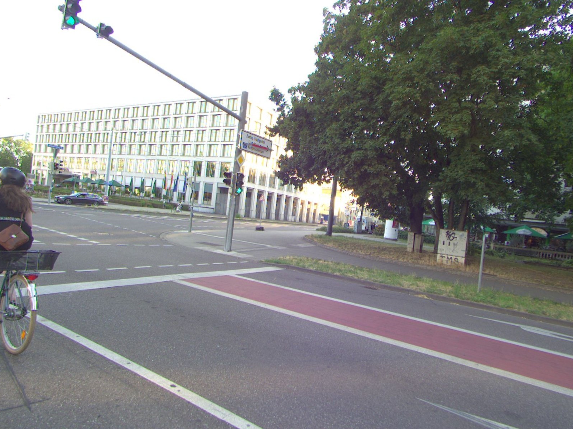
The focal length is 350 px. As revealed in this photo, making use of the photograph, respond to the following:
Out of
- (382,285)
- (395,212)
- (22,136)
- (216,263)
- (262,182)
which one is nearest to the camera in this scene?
(382,285)

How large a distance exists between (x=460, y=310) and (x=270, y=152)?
32.7 feet

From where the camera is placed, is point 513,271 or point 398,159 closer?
point 513,271

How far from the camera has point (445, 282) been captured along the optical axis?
1132cm

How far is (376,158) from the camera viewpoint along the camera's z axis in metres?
14.3

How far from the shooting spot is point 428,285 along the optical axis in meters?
10.5

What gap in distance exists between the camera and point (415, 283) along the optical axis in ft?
35.3

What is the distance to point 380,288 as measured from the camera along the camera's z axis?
1027 cm

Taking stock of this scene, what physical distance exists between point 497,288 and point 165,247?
12.1 m

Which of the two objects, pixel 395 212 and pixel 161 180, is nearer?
pixel 395 212

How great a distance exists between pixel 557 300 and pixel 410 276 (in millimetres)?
4392

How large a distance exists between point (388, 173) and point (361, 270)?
411cm

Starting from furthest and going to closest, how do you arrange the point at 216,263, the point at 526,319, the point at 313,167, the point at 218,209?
the point at 218,209
the point at 313,167
the point at 216,263
the point at 526,319

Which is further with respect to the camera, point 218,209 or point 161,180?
point 161,180

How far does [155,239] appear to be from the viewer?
16.4m

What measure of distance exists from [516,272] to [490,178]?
4.72 meters

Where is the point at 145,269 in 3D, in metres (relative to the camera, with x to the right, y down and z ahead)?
(-3.38, 1.27, 8.45)

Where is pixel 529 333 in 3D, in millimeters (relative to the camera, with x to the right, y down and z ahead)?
(4723, 2232, 6789)

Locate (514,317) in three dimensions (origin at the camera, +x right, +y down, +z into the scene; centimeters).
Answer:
(536, 235, 824)

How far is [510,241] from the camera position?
141 feet

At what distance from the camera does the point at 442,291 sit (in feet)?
32.4

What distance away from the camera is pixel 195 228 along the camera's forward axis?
24.9m

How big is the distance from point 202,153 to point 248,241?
5808 centimetres
